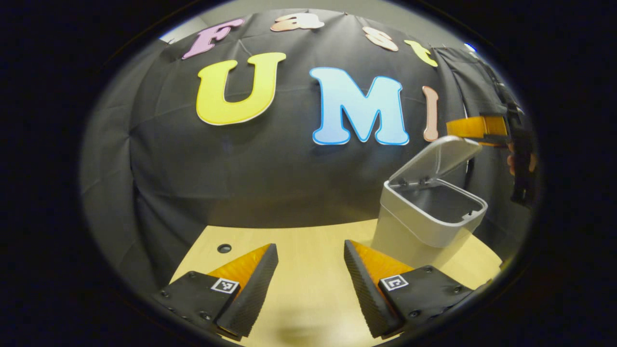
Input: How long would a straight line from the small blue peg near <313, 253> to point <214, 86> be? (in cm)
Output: This image doesn't seem to have a small blue peg in it.
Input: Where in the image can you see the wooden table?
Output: <308, 279>
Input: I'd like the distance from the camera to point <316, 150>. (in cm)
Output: about 47.7 centimeters
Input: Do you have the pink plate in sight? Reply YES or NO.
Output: NO
